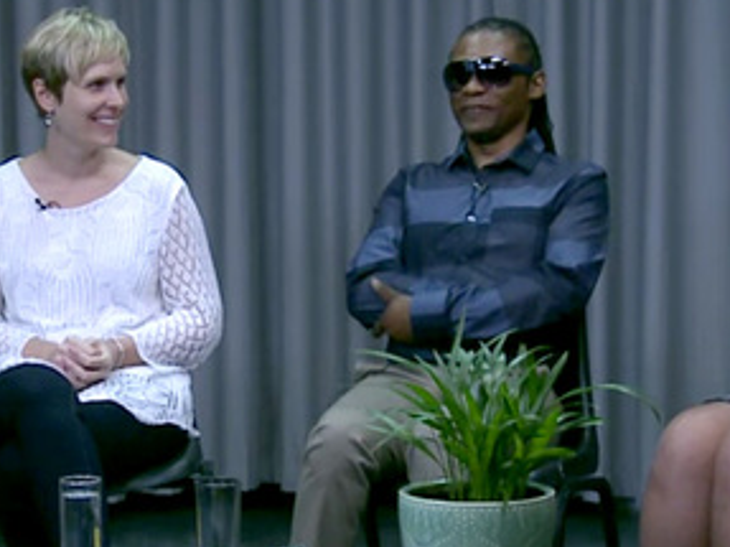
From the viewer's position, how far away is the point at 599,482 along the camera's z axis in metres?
2.88

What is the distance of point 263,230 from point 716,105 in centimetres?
124

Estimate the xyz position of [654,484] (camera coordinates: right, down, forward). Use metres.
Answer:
(0.41, 0.30, 2.49)

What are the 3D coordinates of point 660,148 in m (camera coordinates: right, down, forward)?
(0.72, -0.30, 4.34)

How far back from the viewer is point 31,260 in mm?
2974

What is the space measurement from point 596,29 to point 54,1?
140cm

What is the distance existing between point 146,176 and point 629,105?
1.74 m

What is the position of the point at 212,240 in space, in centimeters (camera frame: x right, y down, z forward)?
(-41, -9, 465)

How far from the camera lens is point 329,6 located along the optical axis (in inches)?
180

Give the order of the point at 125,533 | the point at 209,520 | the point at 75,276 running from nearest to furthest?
1. the point at 209,520
2. the point at 75,276
3. the point at 125,533

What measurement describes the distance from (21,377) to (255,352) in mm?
1938

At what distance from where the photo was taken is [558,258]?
3.09 metres

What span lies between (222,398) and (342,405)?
170 centimetres

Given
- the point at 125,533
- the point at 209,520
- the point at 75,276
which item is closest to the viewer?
the point at 209,520

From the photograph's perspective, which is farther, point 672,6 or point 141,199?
point 672,6

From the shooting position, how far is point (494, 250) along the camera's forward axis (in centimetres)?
318

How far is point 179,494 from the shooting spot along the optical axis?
473 cm

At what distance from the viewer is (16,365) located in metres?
2.81

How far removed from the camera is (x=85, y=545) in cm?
212

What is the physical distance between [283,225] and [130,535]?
972mm

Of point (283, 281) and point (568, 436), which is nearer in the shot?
point (568, 436)

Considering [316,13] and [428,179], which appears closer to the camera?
[428,179]

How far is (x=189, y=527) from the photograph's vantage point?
428 cm
